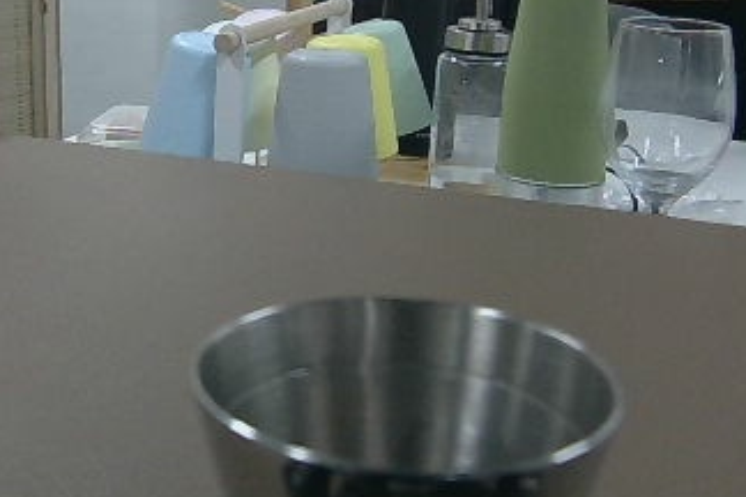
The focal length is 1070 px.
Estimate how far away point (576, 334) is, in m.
0.411
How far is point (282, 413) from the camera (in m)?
0.136
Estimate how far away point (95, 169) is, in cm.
62.2
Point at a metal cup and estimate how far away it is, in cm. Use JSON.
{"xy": [406, 447], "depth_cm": 14.0}
